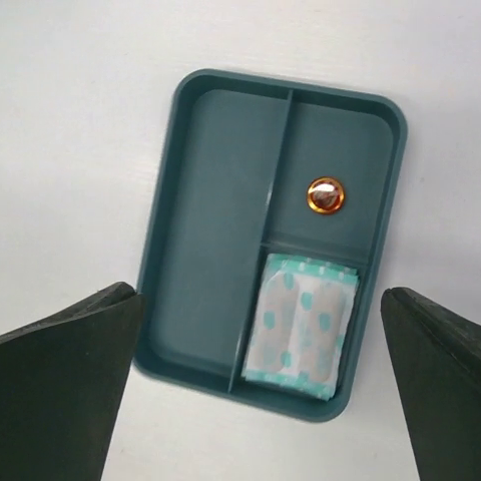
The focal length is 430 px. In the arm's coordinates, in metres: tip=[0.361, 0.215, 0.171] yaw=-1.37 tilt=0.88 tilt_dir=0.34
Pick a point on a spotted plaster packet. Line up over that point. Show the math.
Spotted plaster packet: pixel (305, 300)
Where the gripper would land: (300, 263)
Offset right in the picture: about 0.003 m
Offset up in the picture: about -0.025 m
Picture right, in the arm's axes = (cos(yaw), sin(yaw)) = (cos(-1.37), sin(-1.37)) = (0.199, -0.980)
Picture up, in the arm's axes = (-sin(yaw), cos(yaw)) = (0.980, 0.199)
Move = offset right * picture right + offset up * picture up = 0.003 * (0.199, -0.980) + (-0.025) * (0.980, 0.199) = (-0.024, -0.008) m
Target = tip + move = (0.361, 0.215) + (-0.024, -0.008) = (0.337, 0.207) m
Length of the move = sqrt((-0.024)^2 + (-0.008)^2) = 0.025 m
Already lined up (within 0.02 m)? 0.025 >= 0.02, so no
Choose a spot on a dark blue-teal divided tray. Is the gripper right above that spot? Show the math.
Dark blue-teal divided tray: pixel (267, 134)
Where the gripper would land: (300, 263)
Offset right in the picture: about -0.025 m
Offset up in the picture: about 0.092 m
Picture right, in the arm's axes = (cos(yaw), sin(yaw)) = (cos(-1.37), sin(-1.37)) = (0.199, -0.980)
Picture up, in the arm's axes = (-sin(yaw), cos(yaw)) = (0.980, 0.199)
Move = offset right * picture right + offset up * picture up = -0.025 * (0.199, -0.980) + 0.092 * (0.980, 0.199) = (0.085, 0.043) m
Target = tip + move = (0.361, 0.215) + (0.085, 0.043) = (0.446, 0.258) m
Length of the move = sqrt(0.085^2 + 0.043^2) = 0.095 m
Lined up (within 0.02 m)? 0.095 >= 0.02, so no
